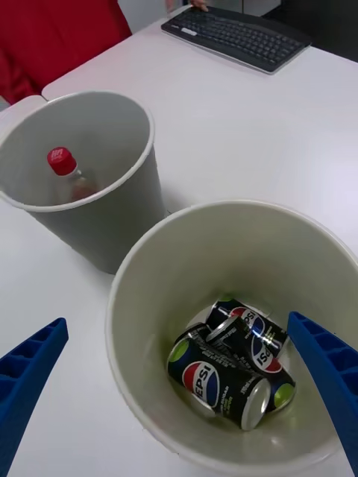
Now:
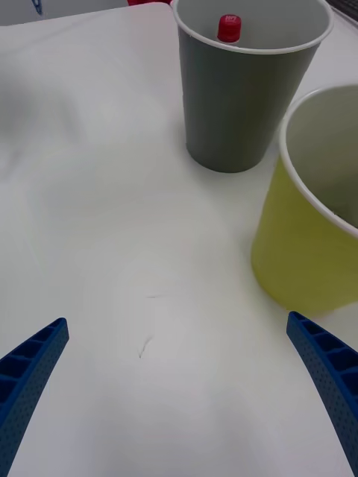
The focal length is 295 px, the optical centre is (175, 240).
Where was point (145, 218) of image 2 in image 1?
[62, 362]
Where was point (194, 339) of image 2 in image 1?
out of view
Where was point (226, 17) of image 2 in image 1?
[52, 154]
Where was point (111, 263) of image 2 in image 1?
[36, 435]
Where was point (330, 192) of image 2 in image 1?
[228, 281]
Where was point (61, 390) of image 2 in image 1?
out of view
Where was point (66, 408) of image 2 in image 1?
out of view
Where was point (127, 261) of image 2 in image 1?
[52, 425]
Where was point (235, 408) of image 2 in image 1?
out of view
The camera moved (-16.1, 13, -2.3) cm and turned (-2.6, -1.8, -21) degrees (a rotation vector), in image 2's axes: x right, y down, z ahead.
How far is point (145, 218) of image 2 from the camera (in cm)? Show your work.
In image 1: (62, 362)
Lens distortion: small
Corrected for the turn = (62, 362) rotated by (2.6, 1.8, 21) degrees = (41, 300)
Shift in x = 41 - 145 = -104 px
Pixels from centre = 41 - 175 = -134 px
Depth = (focal length · move right - pixels from centre · move ahead) / shift = (295 · (-16.1) - (-134) · (-2.3)) / (-104) = (-4749.5 - 308.2) / (-104) = -5057.7 / (-104) = 48.6 cm
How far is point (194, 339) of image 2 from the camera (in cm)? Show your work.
In image 1: out of view, so can't triangulate
Depth ≈ 38.7 cm
